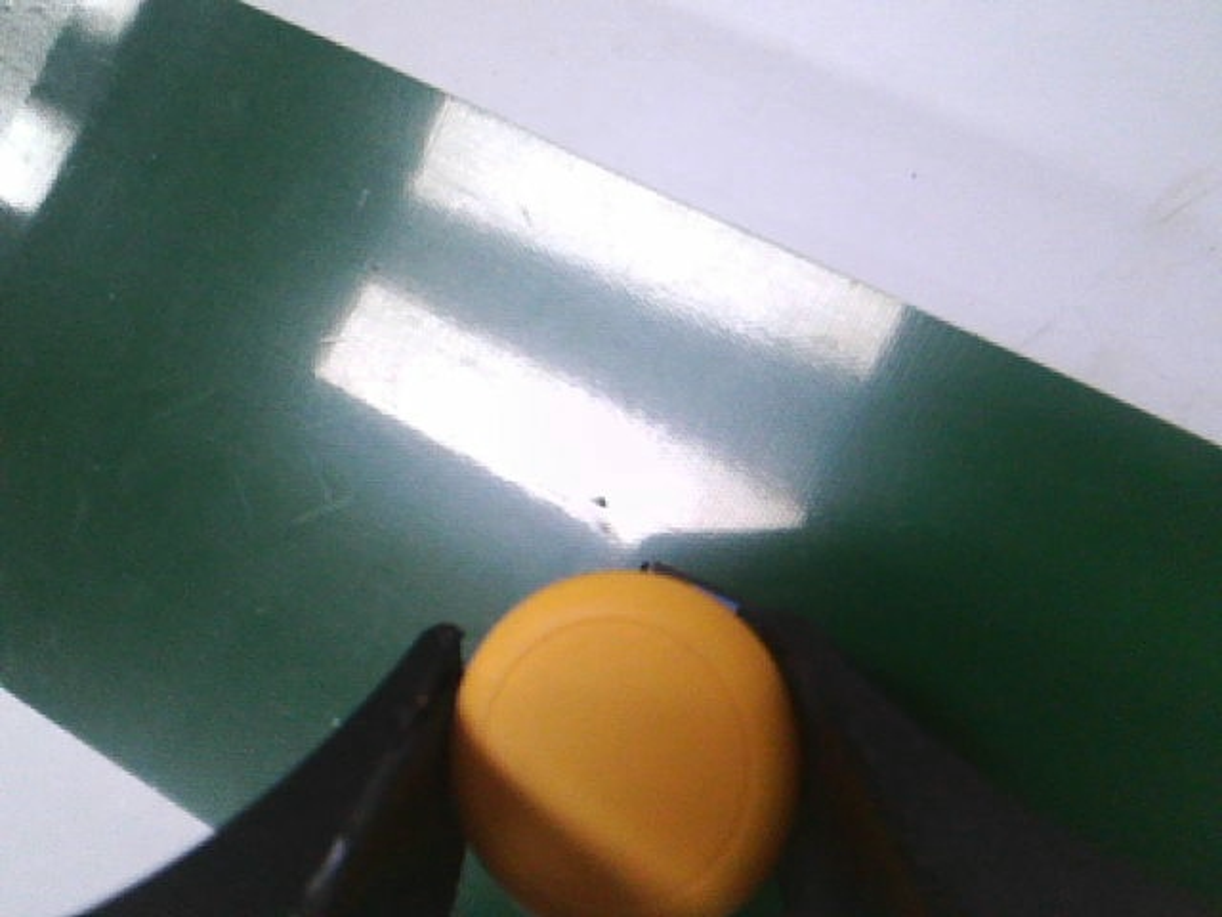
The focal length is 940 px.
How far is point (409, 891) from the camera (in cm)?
9.1
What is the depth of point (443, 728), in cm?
10.2
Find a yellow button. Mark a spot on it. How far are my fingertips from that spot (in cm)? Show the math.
Where the fingertips would meet: at (629, 694), depth ≈ 11.7 cm
Yellow button: at (625, 744), depth ≈ 9.3 cm
Ahead = object depth - fingertip depth = 9.3 - 11.7 = -2.4 cm
Right of the fingertips ≈ -0.1 cm
Down from the fingertips ≈ -0.2 cm
Total distance = sqrt(ahead^2 + right^2 + down^2) = sqrt((-2.4)^2 + (-0.1)^2 + (-0.2)^2) = 2.4 cm
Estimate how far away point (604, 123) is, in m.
0.268
